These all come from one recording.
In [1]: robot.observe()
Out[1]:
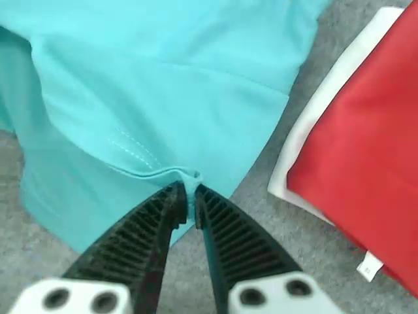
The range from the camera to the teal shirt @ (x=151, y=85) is 18.0cm.
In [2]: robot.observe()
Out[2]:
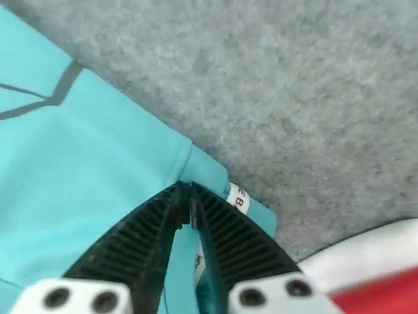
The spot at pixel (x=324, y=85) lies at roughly 10.8cm from the camera.
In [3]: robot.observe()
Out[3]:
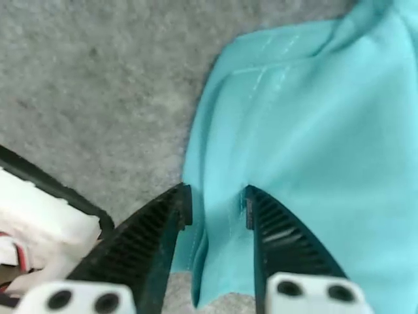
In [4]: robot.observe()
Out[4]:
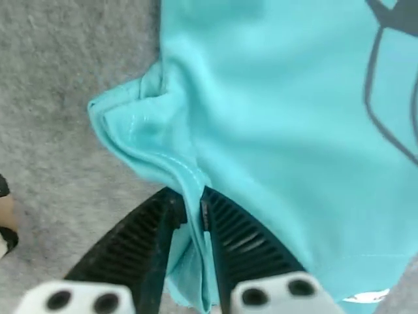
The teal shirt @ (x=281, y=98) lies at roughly 13.8cm from the camera.
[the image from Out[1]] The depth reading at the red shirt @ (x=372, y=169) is 18.1cm.
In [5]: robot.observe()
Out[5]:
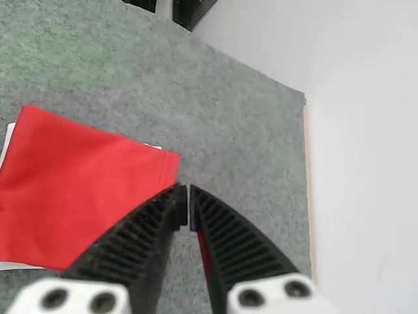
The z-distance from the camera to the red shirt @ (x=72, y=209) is 28.7cm.
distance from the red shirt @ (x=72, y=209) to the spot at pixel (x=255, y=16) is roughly 73.0cm
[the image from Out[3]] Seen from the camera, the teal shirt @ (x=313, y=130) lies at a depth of 10.0cm.
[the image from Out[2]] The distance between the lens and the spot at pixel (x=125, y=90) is 11.2cm.
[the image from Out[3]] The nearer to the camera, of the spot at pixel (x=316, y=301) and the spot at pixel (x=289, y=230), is the spot at pixel (x=316, y=301).
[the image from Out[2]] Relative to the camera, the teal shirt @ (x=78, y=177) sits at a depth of 12.7cm.
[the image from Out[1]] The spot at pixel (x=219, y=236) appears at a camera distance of 10.2cm.
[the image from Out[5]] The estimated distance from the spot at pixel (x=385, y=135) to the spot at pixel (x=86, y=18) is 45.4cm.
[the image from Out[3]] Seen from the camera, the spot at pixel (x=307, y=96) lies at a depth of 9.4cm.
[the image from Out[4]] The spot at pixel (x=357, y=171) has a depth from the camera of 14.9cm.
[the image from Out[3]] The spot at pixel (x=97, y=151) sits 11.4cm from the camera.
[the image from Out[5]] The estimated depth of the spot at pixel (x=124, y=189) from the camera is 31.9cm.
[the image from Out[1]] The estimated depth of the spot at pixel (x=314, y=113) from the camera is 19.8cm.
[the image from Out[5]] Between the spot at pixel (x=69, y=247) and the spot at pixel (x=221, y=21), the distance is 89.0cm.
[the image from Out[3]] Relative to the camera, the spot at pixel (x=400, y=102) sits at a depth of 9.1cm.
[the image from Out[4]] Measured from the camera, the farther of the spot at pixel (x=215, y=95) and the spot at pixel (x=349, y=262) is the spot at pixel (x=349, y=262).
